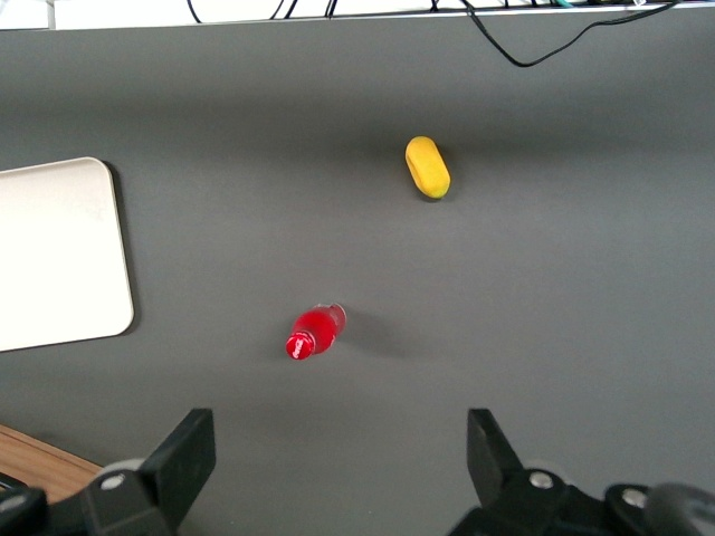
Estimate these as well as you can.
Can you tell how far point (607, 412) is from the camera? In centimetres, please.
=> Roughly 62.6 cm.
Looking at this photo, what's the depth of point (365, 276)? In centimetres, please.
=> Around 63.8 cm.
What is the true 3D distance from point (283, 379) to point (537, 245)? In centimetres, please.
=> Roughly 41.3 cm in a straight line.
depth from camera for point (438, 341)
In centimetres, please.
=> Roughly 63.4 cm.
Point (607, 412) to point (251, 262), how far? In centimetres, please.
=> They're about 54.8 cm apart.
